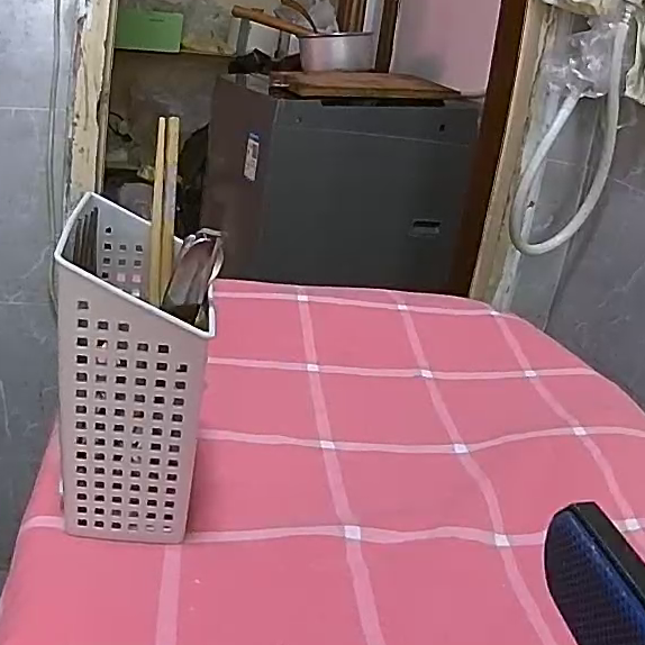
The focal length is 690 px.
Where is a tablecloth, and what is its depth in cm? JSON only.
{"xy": [384, 596], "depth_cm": 34.7}
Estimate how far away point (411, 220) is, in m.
1.530
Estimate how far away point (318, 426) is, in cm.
50.8
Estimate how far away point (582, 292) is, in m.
1.122
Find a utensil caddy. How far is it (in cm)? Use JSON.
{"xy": [134, 399], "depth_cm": 33.3}
